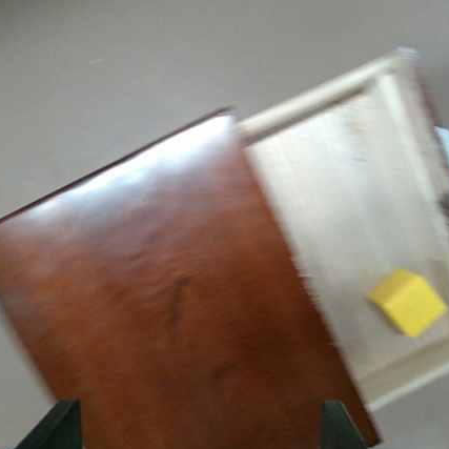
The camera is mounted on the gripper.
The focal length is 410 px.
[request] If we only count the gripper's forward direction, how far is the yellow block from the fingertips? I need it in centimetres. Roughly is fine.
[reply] 26
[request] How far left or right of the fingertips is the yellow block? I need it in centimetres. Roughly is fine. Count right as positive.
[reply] 20
